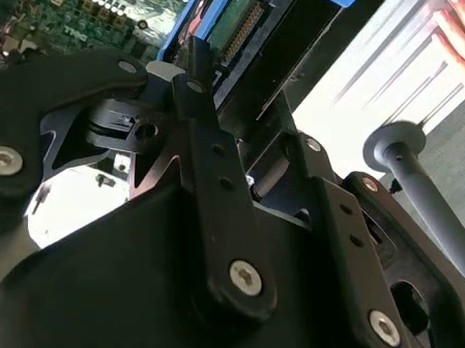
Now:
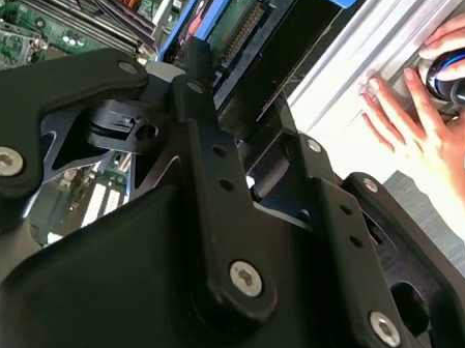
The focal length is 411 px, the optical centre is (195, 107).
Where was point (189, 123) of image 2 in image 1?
on the gripper
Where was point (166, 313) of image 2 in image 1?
on the gripper
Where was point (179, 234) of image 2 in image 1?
on the gripper
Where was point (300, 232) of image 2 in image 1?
on the gripper
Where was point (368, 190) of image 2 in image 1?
on the gripper
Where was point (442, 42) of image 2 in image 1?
out of view
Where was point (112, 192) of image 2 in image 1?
hidden
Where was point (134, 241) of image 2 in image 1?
on the gripper
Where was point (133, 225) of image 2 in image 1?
on the gripper
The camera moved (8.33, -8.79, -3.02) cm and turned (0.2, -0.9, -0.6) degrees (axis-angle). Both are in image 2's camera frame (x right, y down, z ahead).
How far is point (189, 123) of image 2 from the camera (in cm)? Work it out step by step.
Match in image 1: it moves with the camera, so can't triangulate
Depth ≈ 9.6 cm
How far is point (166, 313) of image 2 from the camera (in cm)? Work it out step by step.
Match in image 1: it moves with the camera, so can't triangulate
Depth ≈ 6.1 cm
